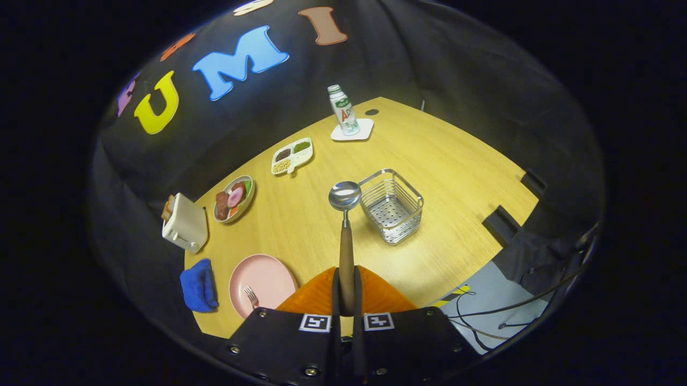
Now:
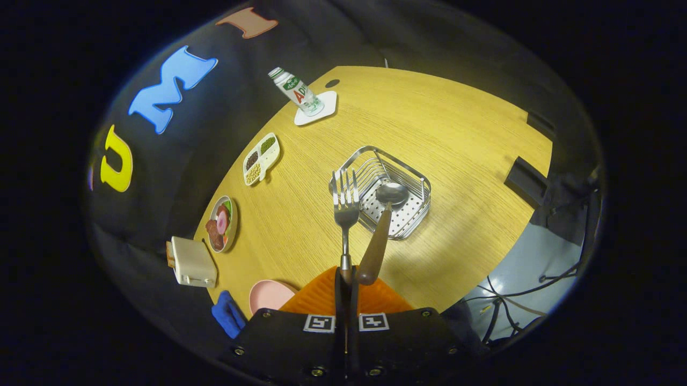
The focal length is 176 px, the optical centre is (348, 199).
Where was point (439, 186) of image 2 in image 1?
[430, 214]
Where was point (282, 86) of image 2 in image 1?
[335, 102]
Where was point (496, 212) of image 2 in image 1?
[468, 240]
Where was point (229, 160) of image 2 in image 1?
[261, 147]
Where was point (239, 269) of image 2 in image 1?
[233, 243]
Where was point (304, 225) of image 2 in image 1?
[314, 219]
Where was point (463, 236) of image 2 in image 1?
[438, 252]
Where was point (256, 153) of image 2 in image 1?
[289, 150]
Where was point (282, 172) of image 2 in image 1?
[309, 173]
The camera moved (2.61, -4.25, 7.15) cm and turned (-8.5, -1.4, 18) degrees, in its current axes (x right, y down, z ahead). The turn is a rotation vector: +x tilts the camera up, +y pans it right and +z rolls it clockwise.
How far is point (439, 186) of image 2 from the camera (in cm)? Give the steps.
Match in image 1: (430, 214)
Lens distortion: too large to triangulate
Depth ≈ 22.4 cm
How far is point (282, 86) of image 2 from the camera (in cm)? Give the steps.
Match in image 1: (335, 102)
Lens distortion: too large to triangulate
Depth ≈ 31.6 cm
